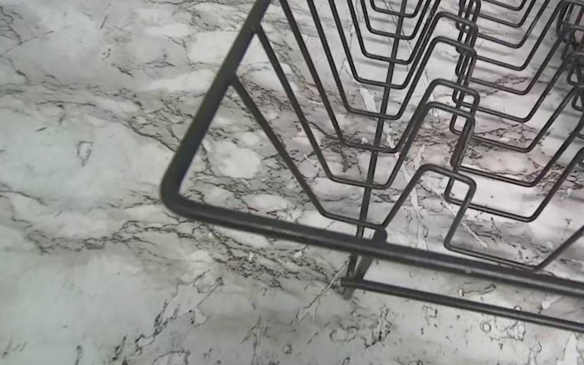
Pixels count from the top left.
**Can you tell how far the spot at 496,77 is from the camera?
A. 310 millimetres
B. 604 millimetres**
A.

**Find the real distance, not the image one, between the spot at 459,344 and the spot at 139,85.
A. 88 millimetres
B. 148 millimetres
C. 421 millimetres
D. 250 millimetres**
D.

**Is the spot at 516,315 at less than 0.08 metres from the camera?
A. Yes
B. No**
B.

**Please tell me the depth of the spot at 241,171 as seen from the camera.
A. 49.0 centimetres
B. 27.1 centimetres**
B.

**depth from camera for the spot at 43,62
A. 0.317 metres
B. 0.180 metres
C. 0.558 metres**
A.

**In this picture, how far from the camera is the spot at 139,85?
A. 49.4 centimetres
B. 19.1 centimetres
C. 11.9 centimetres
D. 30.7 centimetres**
D.

